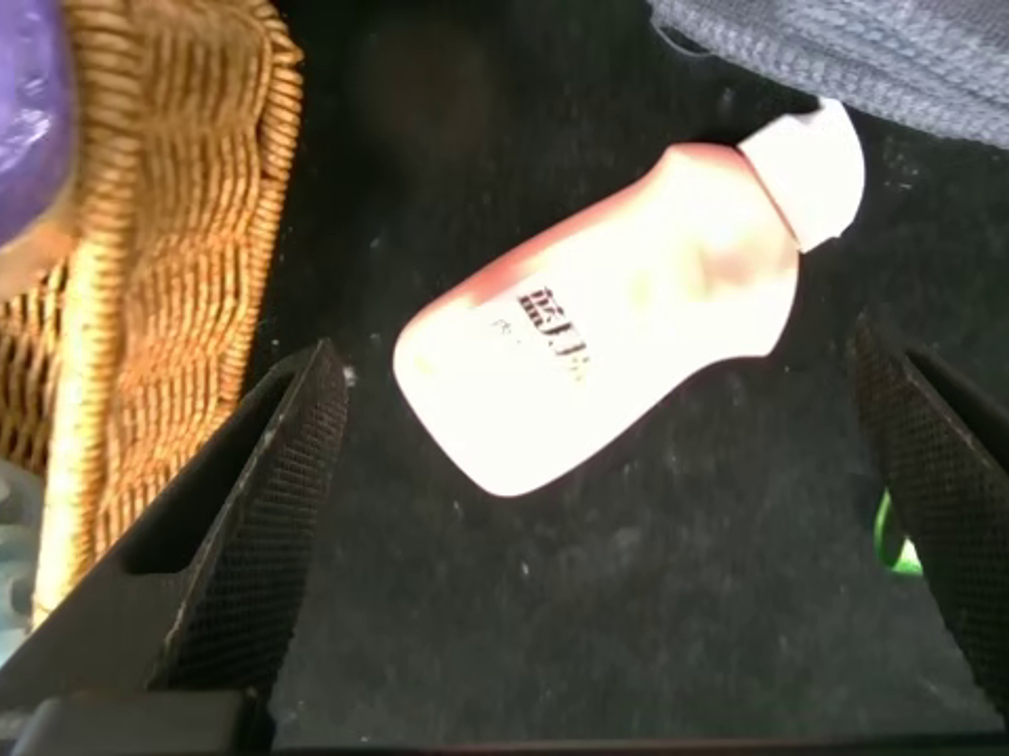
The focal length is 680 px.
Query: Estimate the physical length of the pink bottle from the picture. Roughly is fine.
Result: 0.11 m
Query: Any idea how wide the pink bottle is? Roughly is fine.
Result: 0.05 m
